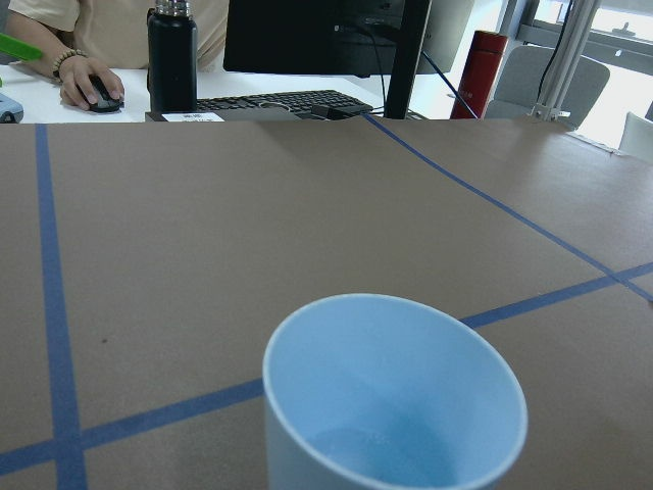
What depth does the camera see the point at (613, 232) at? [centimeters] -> 47.2 centimeters
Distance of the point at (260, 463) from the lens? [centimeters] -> 19.9 centimeters
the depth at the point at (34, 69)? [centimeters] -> 98.1 centimeters
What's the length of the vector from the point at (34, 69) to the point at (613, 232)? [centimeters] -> 109.3 centimeters
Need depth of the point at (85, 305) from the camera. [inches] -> 10.4 inches
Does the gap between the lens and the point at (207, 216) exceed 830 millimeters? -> Nope
